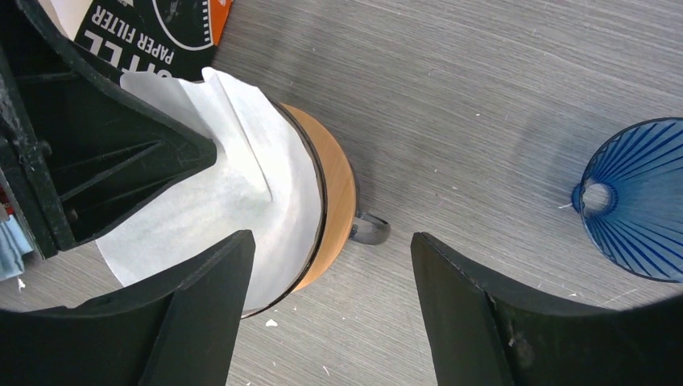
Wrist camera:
What distance separates the spot at (30, 259) from the spot at (323, 123)? [centimeters]
34.3 cm or so.

How far away does the spot at (323, 123) sit from the point where this was shot? [centimeters]
Looks like 31.3 cm.

What's the camera depth reading for the spot at (612, 97)? [centimeters]
Its depth is about 27.4 cm.

What distance is the spot at (265, 48) from the camera at? [centimeters]
Around 32.1 cm.

What's the distance to the spot at (30, 259) from the camera position? [centimeters]
The spot at (30, 259) sits about 36.5 cm away.

